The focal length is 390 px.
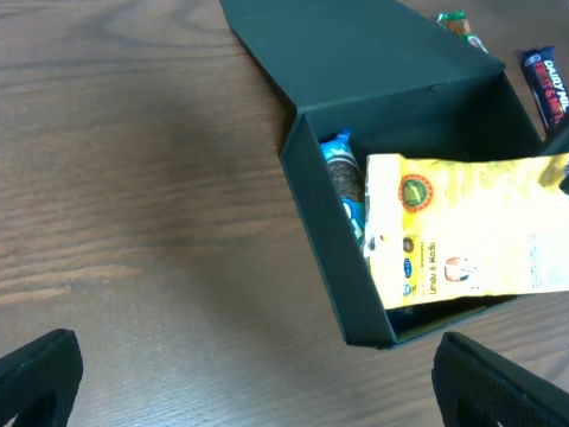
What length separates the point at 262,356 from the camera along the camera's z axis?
314mm

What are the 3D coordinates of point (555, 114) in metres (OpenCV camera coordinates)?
(0.293, -0.108, 0.439)

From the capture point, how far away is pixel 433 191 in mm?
299

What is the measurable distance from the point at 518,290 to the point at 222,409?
0.234 metres

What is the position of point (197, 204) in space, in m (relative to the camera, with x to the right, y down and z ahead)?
(-0.079, -0.008, 0.340)

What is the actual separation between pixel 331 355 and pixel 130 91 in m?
0.303

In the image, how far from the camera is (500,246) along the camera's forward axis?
287 millimetres

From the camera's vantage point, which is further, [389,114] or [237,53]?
[237,53]

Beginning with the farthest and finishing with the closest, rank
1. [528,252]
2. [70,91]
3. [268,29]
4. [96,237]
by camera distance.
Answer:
[268,29] → [70,91] → [96,237] → [528,252]

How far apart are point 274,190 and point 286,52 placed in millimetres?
128

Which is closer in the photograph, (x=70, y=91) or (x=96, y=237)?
(x=96, y=237)

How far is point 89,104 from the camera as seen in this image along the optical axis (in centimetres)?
34.7

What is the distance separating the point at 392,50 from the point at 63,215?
0.330 metres

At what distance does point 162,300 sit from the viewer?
31.0cm

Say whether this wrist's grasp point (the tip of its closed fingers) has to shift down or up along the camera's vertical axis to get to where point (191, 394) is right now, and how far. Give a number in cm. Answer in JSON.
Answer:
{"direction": "down", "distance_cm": 10.7}

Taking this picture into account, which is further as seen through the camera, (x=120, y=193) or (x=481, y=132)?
(x=481, y=132)

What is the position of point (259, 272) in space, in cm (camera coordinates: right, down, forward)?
(-2.3, 5.1, 33.4)

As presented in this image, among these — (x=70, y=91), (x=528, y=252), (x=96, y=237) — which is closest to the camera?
(x=528, y=252)

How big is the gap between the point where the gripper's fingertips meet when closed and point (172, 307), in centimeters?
23.5

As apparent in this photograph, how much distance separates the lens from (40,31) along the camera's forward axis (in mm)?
358

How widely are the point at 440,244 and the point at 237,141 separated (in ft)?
0.651

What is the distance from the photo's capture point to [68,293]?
0.295 meters

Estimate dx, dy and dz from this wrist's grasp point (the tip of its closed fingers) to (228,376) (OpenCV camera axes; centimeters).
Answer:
(-3.7, 9.6, 20.9)

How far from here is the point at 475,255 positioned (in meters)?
0.287

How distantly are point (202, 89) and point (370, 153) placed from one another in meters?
0.179

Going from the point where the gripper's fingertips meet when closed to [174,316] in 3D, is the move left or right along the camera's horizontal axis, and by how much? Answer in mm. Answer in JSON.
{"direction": "left", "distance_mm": 82}

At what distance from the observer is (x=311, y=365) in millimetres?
320
